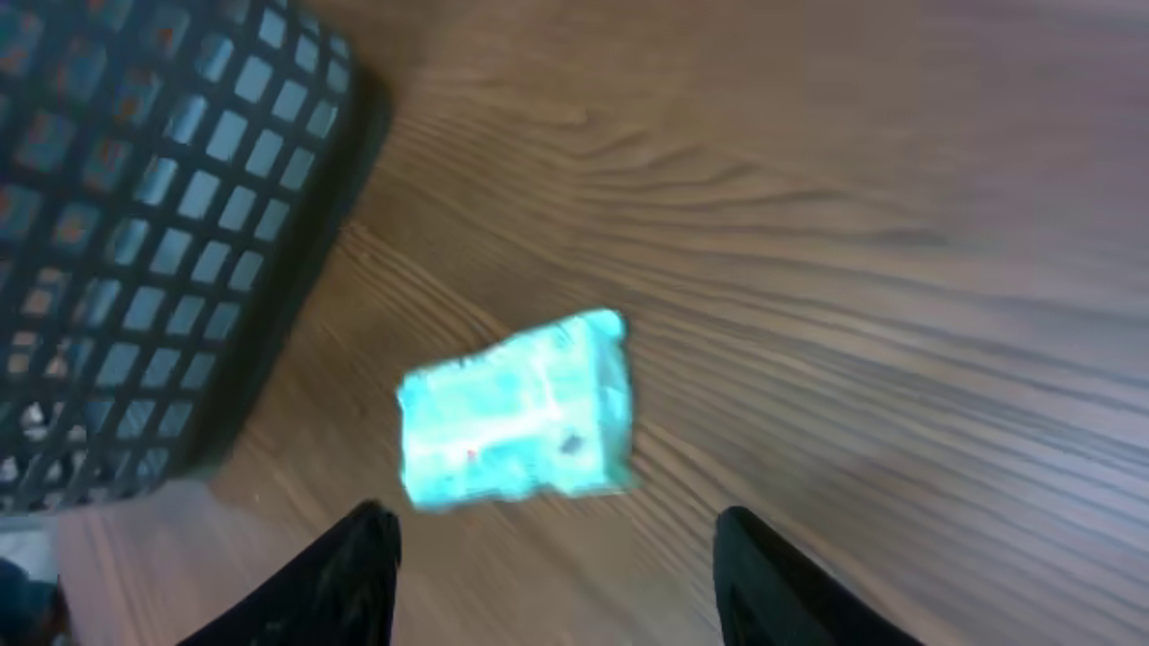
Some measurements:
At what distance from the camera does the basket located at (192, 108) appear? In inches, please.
Roughly 11.7 in
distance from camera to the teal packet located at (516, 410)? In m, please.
Roughly 0.264 m
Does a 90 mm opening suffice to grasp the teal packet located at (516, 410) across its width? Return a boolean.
True
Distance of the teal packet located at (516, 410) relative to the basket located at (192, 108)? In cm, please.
Roughly 22.8 cm
